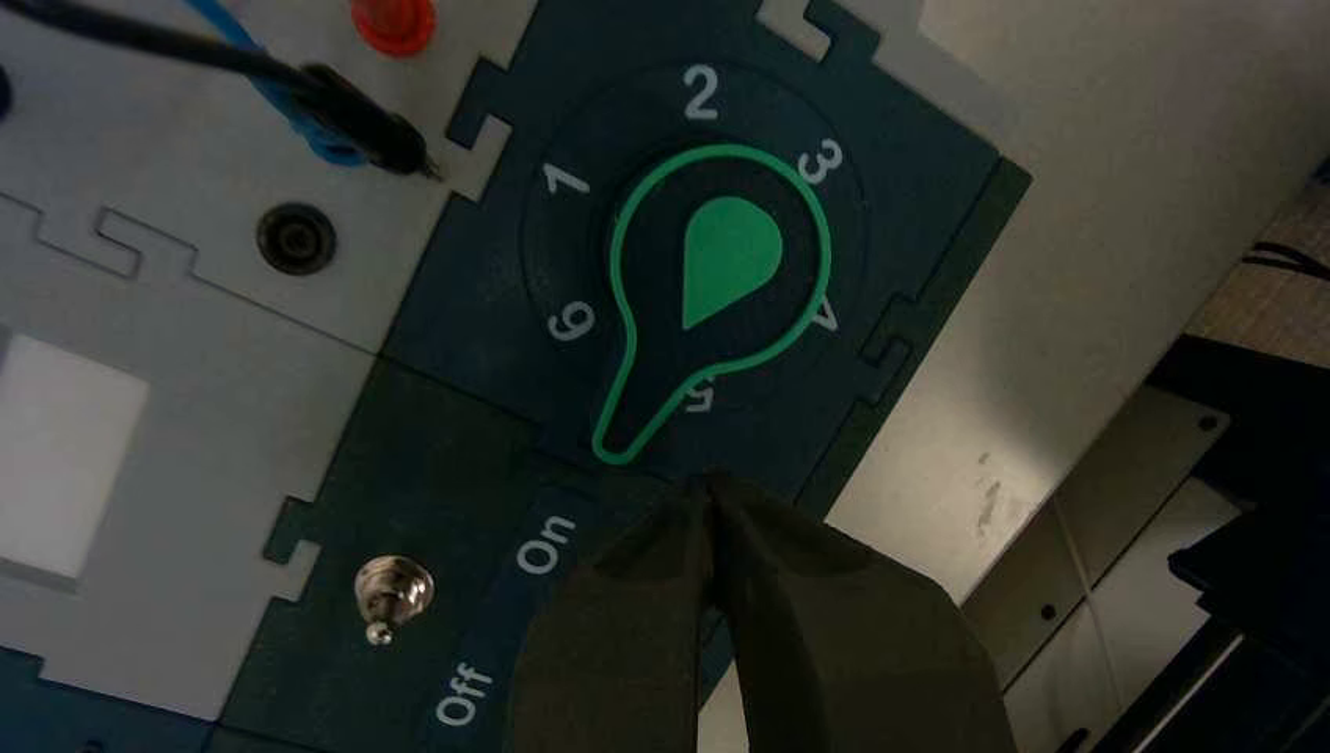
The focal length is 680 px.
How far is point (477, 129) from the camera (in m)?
0.13
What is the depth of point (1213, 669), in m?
0.30
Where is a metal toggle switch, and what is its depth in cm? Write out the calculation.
Position in the image: (391, 593)
Edges: (363, 567), (410, 619)
Size in pixels = √((410 − 363)² + (619 − 567)²) = 70 px
Physical size ≈ 1.6 cm
Distance from the camera = focal length × physical size / size in pixels = 680 × 1.6 / 70 = 15.5 cm
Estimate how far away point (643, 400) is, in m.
0.13
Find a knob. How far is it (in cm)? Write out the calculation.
Position in the image: (722, 265)
Edges: (615, 298), (815, 315)
Size in pixels = √((815 − 615)² + (315 − 298)²) = 201 px
Physical size ≈ 3.7 cm
Distance from the camera = focal length × physical size / size in pixels = 680 × 3.7 / 201 = 12.5 cm
